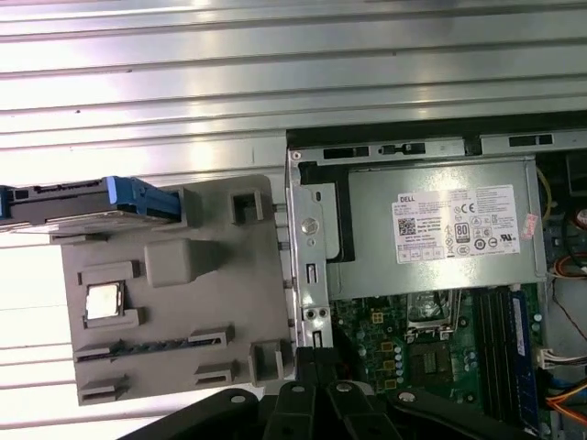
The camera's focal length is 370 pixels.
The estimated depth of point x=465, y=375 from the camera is 35.9 cm.
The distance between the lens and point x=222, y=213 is 37.1 cm.
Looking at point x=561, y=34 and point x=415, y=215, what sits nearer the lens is point x=415, y=215.
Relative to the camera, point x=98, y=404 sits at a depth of 36.8 cm.
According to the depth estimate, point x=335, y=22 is 39.2 cm from the camera.
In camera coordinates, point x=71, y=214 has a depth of 22.1 cm.
